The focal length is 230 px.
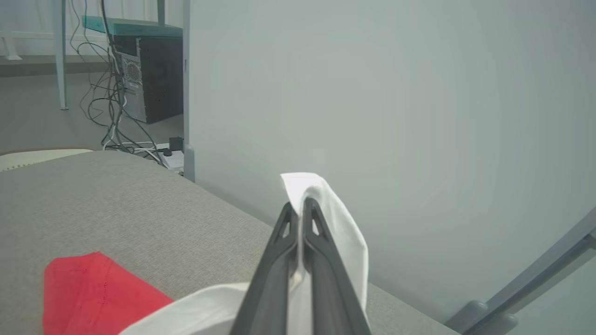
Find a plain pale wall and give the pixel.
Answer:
[396,92]

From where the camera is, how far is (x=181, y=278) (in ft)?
0.845

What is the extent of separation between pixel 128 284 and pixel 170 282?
0.130 ft

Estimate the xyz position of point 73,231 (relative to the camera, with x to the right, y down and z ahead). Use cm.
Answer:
(-27.3, 7.9, 27.1)

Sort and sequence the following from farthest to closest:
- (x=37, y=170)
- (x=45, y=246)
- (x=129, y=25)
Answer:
(x=129, y=25)
(x=37, y=170)
(x=45, y=246)

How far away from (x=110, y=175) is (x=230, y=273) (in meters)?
0.274

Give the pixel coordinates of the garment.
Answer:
[344,224]

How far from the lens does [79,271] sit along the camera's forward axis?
8.65 inches

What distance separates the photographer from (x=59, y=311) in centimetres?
18.5

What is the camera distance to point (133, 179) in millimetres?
381

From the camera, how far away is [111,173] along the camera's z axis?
38.0 centimetres

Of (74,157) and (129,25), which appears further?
(129,25)

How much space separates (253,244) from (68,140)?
4.007 ft

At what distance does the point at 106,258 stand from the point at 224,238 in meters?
0.132

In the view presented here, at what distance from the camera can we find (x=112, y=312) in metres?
0.201

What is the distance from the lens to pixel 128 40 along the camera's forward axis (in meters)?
0.837

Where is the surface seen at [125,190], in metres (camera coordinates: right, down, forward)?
(-0.268, 0.037, 0.355)

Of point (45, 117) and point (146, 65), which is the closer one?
point (146, 65)

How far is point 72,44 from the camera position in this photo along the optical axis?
3.975 ft

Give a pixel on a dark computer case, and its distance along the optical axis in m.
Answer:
(146, 81), 0.924 m
